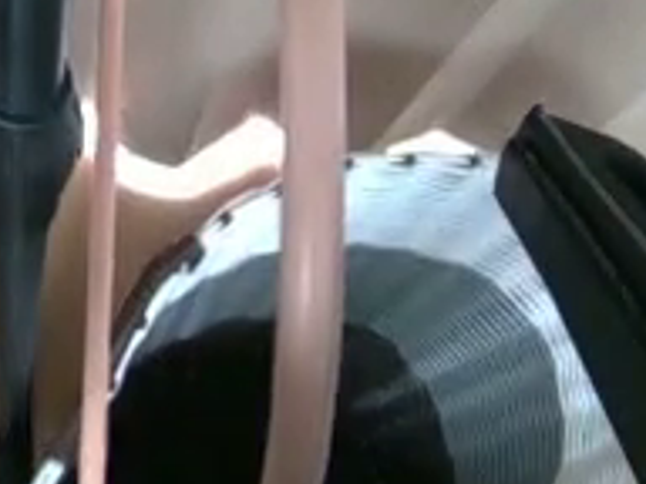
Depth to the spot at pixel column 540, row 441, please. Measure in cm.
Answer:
around 79.5 centimetres
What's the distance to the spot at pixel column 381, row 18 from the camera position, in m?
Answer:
around 0.793 metres
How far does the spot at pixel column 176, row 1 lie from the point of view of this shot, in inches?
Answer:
around 28.3 inches
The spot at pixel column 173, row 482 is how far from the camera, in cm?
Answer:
around 89.7 centimetres
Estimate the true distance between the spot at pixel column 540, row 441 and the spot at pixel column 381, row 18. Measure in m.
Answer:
around 0.304 metres
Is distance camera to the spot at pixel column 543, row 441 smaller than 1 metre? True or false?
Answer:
true
